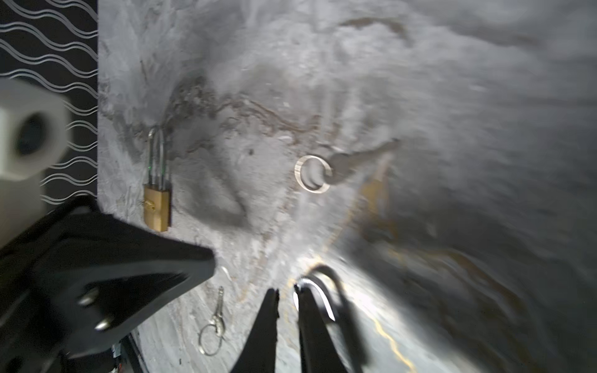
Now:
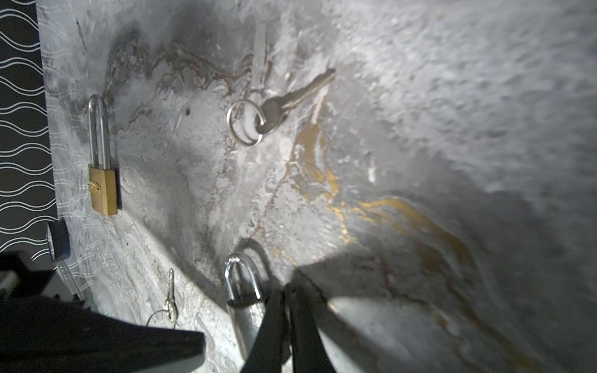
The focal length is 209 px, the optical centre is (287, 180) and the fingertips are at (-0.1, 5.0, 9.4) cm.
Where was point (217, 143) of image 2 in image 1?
[279, 183]
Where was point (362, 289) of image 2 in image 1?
[421, 326]
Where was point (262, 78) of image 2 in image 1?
[328, 136]
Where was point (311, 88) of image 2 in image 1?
[378, 152]
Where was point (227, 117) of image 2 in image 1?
[293, 163]
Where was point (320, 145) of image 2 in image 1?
[383, 199]
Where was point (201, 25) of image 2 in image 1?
[270, 84]
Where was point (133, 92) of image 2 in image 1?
[195, 127]
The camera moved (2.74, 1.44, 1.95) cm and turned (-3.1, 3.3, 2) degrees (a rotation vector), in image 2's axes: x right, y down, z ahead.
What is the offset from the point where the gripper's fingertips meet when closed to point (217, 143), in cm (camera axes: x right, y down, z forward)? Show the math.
Match in image 1: (279, 183)
Lens distortion: small
Corrected for the turn = (279, 183) rotated by (3.1, -3.3, -2) degrees = (267, 172)
Parallax in x = 267 - 217 = 50 px
Pixels from centre = 267 - 287 = -20 px
Depth = (focal length × move right - pixels from centre × move ahead) / parallax = (209 × 2.74 - (-20) × 1.95) / 50 = (572.66 - (-39)) / 50 = 611.66 / 50 = 12.2 cm
Right of the camera ≈ -4.1 cm
Down from the camera ≈ -2.0 cm
From the fingertips = (right, down, depth) - fingertips = (-4.1, -2.0, 12.2) - (-0.1, 5.0, 9.4) = (-4.0, -7.0, 2.8) cm
Between the fingers? no
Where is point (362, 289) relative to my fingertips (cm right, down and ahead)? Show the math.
Match in image 1: (421, 326)
Lens distortion: small
Corrected for the turn = (421, 326) rotated by (3.1, -3.3, -2) degrees = (405, 301)
Parallax in x = 405 - 362 = 43 px
Pixels from centre = 405 - 287 = 118 px
Depth = (focal length × move right - pixels from centre × move ahead) / parallax = (209 × 2.74 - 118 × 1.95) / 43 = (572.66 - 230.1) / 43 = 342.56 / 43 = 8.0 cm
Right of the camera ≈ 2.9 cm
Down from the camera ≈ 3.9 cm
From the fingertips = (right, down, depth) - fingertips = (2.9, 3.9, 8.0) - (-0.1, 5.0, 9.4) = (3.0, -1.1, -1.4) cm
Between the fingers? maybe
